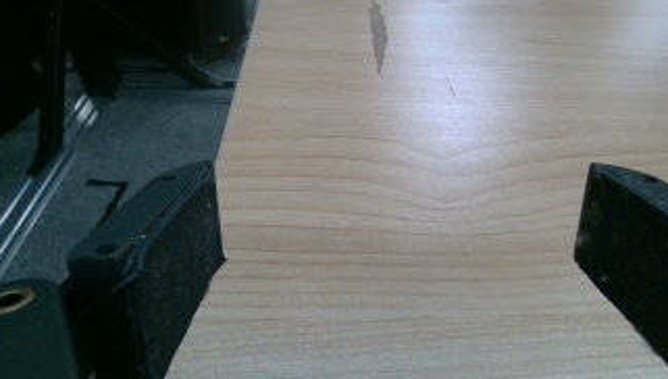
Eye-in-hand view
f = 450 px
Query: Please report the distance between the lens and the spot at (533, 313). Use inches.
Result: 6.2 in or so.
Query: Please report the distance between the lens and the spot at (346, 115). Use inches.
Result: 9.3 in or so.
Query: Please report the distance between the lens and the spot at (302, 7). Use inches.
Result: 12.8 in or so.
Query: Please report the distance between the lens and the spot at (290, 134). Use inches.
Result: 8.9 in or so.
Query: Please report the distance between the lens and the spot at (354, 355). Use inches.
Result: 5.8 in or so.
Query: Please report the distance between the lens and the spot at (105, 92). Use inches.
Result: 51.7 in or so.
